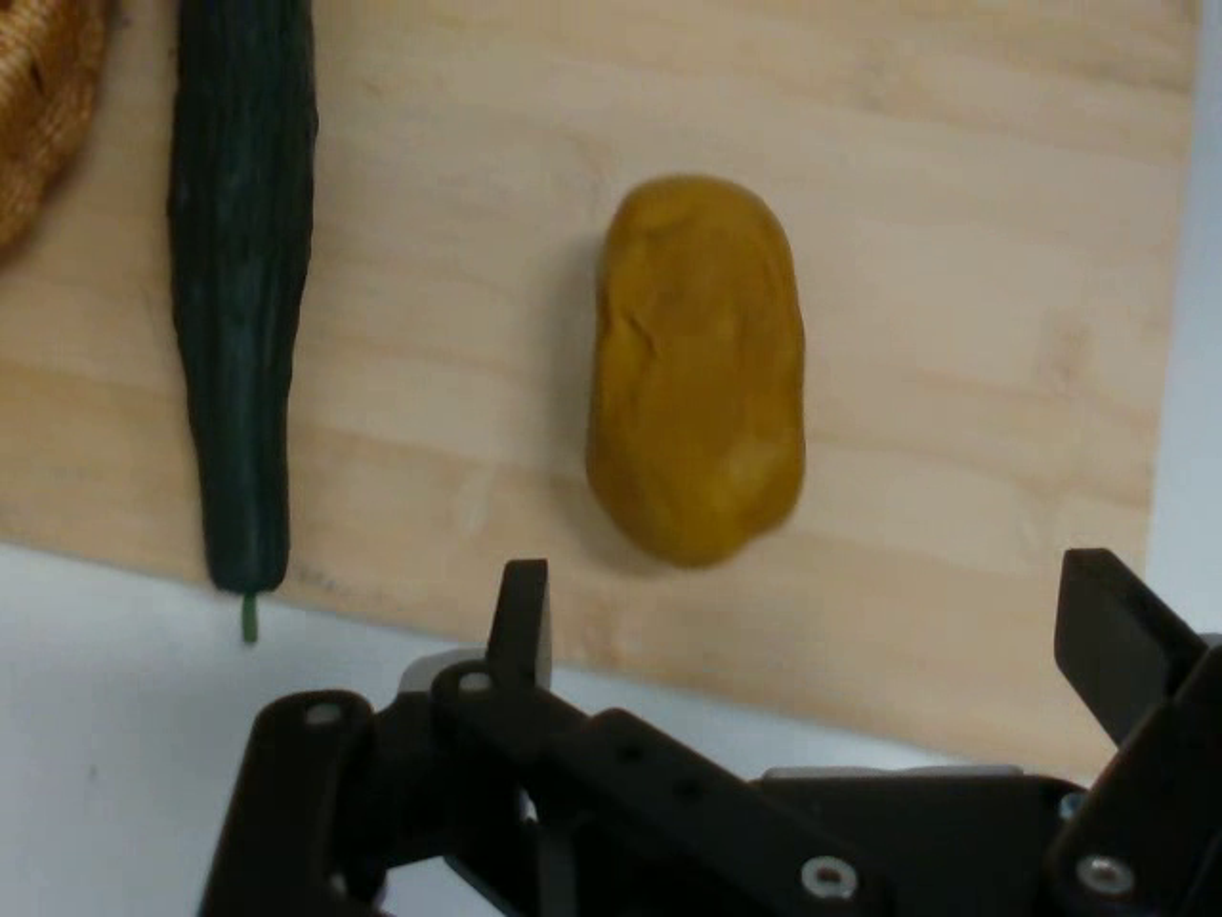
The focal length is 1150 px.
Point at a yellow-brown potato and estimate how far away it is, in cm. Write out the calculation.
Location: (697, 440)
Edges: (695, 176), (695, 564)
Apparent size = 564 − 176 = 388 px
True size ≈ 8.7 cm
Distance = focal length × true size / apparent size = 1150 × 8.7 / 388 = 25.8 cm
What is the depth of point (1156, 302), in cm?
30.2
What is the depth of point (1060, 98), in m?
0.317
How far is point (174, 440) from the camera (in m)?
0.294
